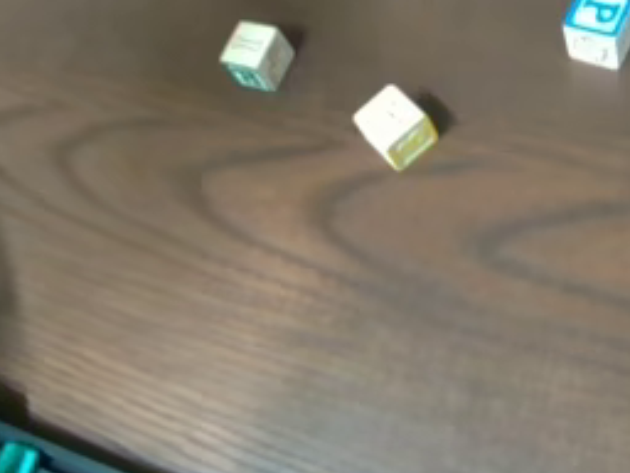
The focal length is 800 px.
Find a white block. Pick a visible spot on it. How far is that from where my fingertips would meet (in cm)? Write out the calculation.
Where the fingertips would meet: pixel (349, 450), depth ≈ 9.5 cm
White block: pixel (257, 52), depth ≈ 49.1 cm
Ahead = object depth − fingertip depth = 49.1 − 9.5 = 39.6 cm
Right of the fingertips ≈ -5.8 cm
Down from the fingertips ≈ -9.8 cm
Straight-line distance = √(ahead² + right² + down²) = √(39.6² + (-5.8)² + (-9.8)²) = 41.2 cm
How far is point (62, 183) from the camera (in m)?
0.539
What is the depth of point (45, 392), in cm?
46.7
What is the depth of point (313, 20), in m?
0.528
